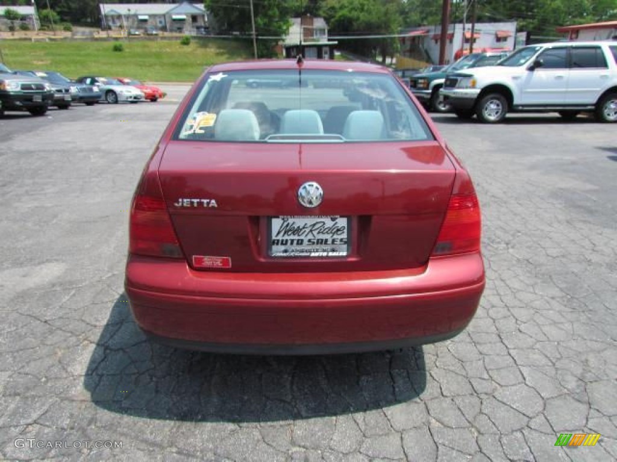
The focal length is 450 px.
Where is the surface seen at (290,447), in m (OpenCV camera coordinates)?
(-0.08, 0.99, 2.04)

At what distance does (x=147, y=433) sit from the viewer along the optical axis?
83.1 inches

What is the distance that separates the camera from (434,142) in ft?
8.04

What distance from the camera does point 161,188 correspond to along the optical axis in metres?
1.99

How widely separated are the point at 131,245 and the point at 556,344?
2.53 metres

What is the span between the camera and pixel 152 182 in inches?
79.0

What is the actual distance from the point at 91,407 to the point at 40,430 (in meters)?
0.23

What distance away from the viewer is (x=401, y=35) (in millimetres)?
74500

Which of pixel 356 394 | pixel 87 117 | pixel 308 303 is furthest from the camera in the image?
pixel 87 117

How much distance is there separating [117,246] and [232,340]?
2.62 meters

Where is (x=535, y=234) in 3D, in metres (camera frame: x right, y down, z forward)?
(2.27, 0.03, 4.49)

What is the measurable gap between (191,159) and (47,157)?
24.1ft

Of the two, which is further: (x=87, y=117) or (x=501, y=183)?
(x=87, y=117)

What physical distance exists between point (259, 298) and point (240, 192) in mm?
467

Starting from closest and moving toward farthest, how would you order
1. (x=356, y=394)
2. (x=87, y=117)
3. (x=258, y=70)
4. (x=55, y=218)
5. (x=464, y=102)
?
(x=356, y=394) < (x=258, y=70) < (x=55, y=218) < (x=464, y=102) < (x=87, y=117)

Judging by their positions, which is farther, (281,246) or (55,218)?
(55,218)

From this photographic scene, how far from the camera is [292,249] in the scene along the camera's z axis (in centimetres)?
202

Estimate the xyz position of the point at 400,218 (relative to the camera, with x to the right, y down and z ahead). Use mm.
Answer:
(411, -55, 2018)

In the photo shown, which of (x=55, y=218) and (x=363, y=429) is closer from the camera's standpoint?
(x=363, y=429)

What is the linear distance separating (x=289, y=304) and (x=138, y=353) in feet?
4.13

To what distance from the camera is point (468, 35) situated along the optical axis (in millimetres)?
63625

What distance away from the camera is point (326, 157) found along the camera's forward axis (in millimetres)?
2086

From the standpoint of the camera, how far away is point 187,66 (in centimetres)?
5778
